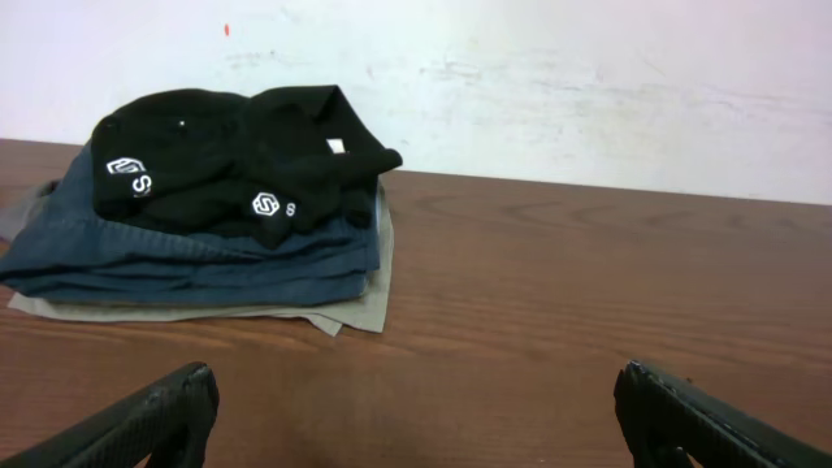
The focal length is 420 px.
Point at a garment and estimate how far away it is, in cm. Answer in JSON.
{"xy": [217, 163], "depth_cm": 30.8}
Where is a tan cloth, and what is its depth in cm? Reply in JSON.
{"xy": [359, 313], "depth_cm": 34.1}
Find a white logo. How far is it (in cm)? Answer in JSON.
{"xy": [267, 206], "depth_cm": 31.1}
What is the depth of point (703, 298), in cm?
42.4
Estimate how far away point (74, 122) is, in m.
0.56
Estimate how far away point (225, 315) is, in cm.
33.0
